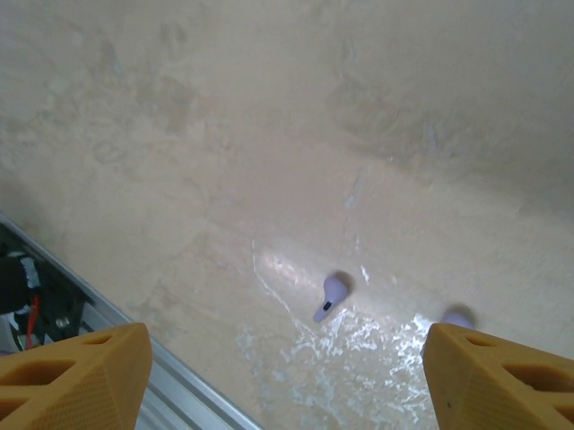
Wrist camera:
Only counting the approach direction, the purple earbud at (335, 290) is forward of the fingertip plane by 10.0 cm.
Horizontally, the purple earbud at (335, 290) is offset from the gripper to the right.
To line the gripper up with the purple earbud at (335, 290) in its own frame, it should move 2.9 cm to the right and 6.5 cm down.
